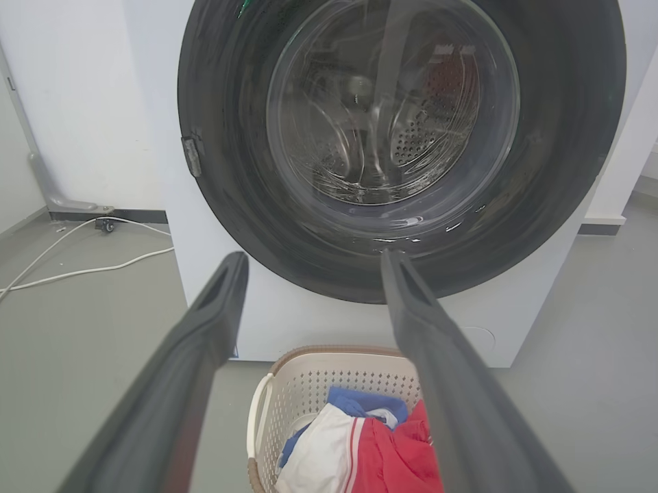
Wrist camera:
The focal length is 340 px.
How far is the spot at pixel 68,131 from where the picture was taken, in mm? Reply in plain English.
1002 millimetres or so.
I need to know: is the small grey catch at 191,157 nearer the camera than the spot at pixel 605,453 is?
Yes.
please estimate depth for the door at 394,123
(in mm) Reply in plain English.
It's about 452 millimetres away.
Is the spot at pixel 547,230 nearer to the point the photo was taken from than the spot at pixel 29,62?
Yes.
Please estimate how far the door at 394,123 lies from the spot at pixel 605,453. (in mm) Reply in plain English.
Just about 651 millimetres.
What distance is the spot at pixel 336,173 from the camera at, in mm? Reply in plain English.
496 millimetres.
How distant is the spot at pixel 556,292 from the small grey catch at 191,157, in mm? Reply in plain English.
~958 millimetres
